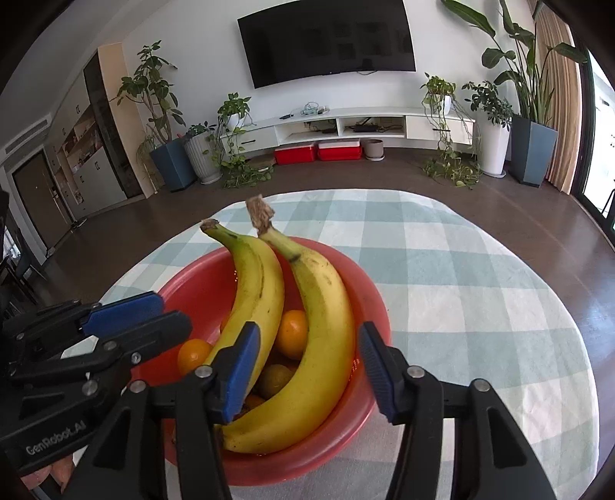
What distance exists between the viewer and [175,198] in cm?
201.0

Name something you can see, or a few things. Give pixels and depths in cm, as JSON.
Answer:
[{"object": "blue-white checked cloth", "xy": [481, 308], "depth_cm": 17.3}, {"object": "red bowl", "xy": [192, 292], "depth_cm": 20.0}]

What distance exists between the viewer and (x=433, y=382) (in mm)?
63

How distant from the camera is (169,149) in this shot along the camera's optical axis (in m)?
1.765

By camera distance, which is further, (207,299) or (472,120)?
(472,120)

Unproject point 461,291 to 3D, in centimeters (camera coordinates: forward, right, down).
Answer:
(19.2, 14.7, 2.3)

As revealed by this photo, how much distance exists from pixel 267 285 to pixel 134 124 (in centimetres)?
317.5

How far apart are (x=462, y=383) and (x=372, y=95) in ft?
6.692

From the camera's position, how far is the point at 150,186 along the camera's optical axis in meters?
2.340

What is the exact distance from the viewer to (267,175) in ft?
5.783

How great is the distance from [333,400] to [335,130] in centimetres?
196.8

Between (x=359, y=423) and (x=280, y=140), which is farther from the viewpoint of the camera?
(x=280, y=140)

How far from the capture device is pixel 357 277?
0.156 meters

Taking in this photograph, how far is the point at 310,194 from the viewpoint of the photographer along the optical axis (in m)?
0.380

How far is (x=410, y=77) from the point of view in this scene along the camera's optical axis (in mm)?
1269

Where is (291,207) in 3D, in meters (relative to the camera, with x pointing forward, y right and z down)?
(0.362, -0.026, -0.094)

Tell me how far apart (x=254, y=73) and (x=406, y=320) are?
2.177 meters

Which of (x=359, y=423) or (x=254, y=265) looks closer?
(x=359, y=423)
